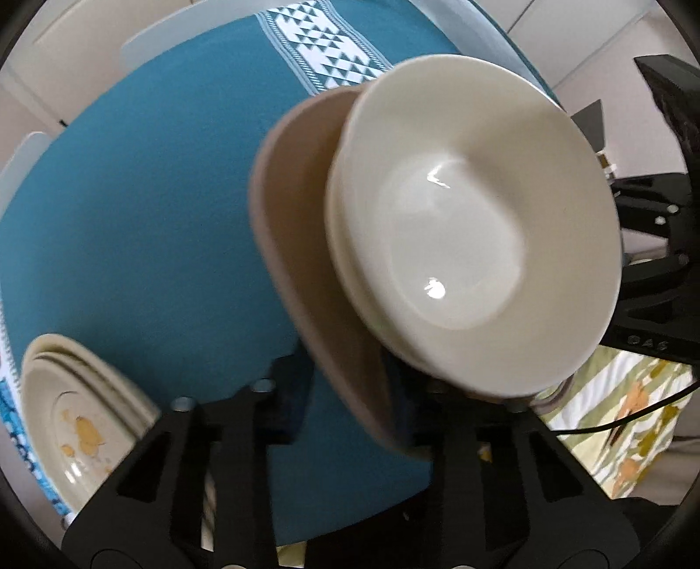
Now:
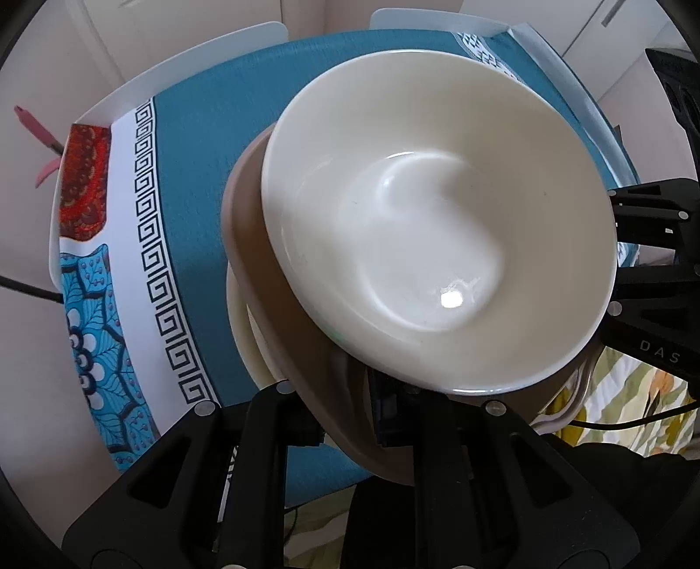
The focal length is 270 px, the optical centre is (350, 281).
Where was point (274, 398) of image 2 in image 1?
on the gripper
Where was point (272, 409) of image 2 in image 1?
on the gripper
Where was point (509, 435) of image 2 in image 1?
on the gripper
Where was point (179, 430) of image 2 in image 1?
on the gripper
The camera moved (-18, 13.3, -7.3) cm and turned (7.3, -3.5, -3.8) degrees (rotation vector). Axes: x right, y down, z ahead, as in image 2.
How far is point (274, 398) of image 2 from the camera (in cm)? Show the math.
Same point in image 1: it moves with the camera, so can't triangulate
Depth by eye ≈ 7.0 cm
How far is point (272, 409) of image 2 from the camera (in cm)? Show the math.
Same point in image 1: it moves with the camera, so can't triangulate
Depth by eye ≈ 6.5 cm
